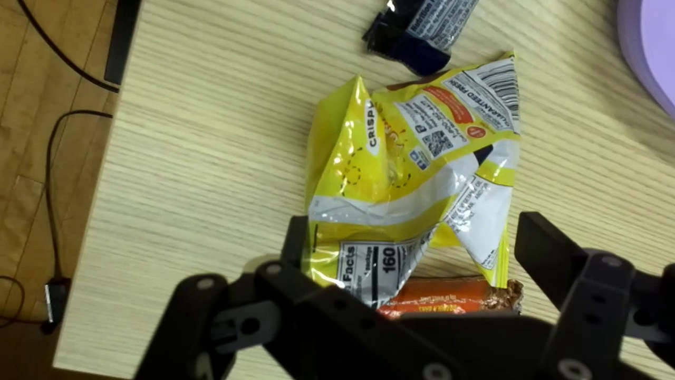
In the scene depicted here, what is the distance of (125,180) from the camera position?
20.4 cm

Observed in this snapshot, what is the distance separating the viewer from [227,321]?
0.11 metres

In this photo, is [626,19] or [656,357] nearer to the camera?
[626,19]

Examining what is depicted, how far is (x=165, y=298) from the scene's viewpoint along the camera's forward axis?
0.757 feet

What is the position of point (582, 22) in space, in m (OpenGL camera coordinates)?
(0.137, 0.095, -0.219)

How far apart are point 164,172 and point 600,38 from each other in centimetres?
25.8

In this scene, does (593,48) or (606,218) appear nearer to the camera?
(593,48)

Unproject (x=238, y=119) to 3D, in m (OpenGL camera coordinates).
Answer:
(-0.054, 0.037, -0.204)

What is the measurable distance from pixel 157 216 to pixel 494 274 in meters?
0.19

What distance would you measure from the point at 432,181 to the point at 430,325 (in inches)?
3.33

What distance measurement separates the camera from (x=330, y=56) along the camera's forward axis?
20.2cm

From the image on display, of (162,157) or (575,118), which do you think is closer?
(162,157)

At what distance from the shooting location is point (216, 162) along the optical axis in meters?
0.21

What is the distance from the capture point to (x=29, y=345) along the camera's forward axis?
102.8 cm

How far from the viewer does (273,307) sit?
4.32 inches

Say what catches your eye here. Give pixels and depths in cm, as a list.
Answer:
- dark-wrapped bar (422,35): 19.5 cm
- orange-wrapped bar (442,296): 24.1 cm
- crumpled yellow chip bag (389,158): 17.7 cm

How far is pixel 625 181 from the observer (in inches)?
10.23

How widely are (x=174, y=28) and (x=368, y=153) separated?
0.11m
